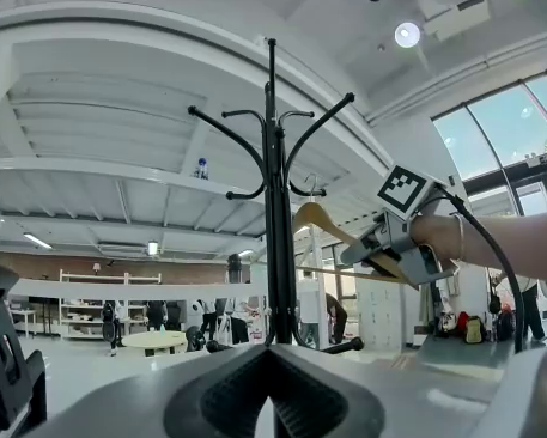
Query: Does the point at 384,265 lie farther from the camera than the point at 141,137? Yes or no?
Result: No
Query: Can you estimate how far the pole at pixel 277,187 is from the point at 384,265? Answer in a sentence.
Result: My estimate is 0.24 m.
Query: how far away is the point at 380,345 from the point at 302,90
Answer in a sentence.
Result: That's roughly 4.04 m.
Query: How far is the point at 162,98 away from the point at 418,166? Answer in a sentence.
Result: It comes to 4.19 m.
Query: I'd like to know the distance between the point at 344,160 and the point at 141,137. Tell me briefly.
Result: Somewhere around 1.98 m.
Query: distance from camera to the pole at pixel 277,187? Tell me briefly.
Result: Around 0.37 m.
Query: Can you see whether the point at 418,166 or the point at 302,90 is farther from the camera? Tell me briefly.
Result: The point at 418,166, I'd say.
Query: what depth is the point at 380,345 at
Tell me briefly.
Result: Depth: 2.64 m.
